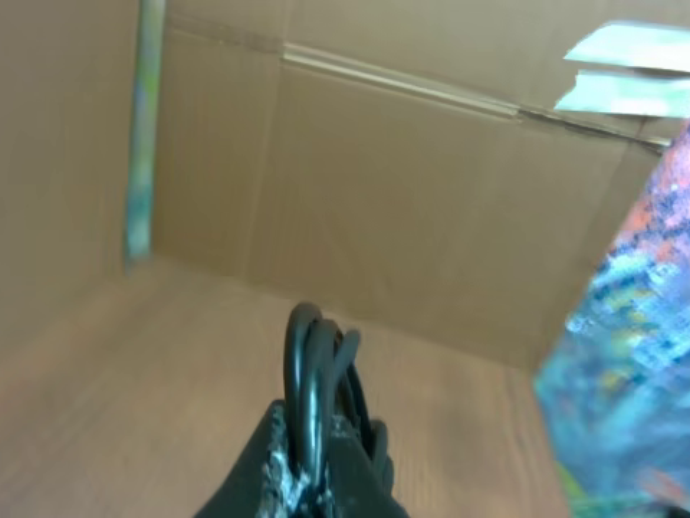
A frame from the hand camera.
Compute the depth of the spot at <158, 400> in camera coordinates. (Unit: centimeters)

62.4

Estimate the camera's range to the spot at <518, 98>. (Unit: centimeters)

71.8

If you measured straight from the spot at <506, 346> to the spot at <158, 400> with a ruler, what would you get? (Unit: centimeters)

61.6

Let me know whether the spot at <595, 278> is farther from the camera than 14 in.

yes

